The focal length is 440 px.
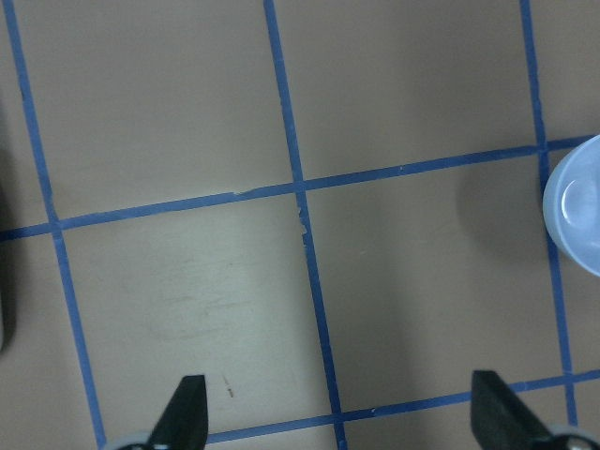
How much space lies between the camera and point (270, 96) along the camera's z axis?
0.411 meters

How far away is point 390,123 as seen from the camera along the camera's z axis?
0.417 metres

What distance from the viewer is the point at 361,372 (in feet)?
1.475

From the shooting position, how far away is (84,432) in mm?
452

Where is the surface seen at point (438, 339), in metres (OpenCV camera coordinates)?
(0.133, 0.119, 0.448)

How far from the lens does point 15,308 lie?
1.418 ft

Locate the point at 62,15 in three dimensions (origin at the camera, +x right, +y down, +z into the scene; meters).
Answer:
(-0.222, -0.189, 0.395)

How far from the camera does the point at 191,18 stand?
1.309ft

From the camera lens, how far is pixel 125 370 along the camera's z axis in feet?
1.452

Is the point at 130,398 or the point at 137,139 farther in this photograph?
the point at 130,398

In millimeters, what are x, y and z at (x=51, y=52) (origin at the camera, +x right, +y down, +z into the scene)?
(-235, -157, 400)

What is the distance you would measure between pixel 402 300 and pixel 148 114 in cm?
30.5

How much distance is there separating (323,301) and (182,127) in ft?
0.711

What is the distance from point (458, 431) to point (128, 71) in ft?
1.599

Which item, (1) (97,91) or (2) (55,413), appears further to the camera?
(2) (55,413)

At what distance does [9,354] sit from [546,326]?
0.545 m

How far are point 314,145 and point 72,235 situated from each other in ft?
0.818

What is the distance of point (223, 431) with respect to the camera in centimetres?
45.3

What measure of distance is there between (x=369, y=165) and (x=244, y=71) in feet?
0.482

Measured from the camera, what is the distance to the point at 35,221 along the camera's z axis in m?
0.421

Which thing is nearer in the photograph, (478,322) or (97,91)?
(97,91)
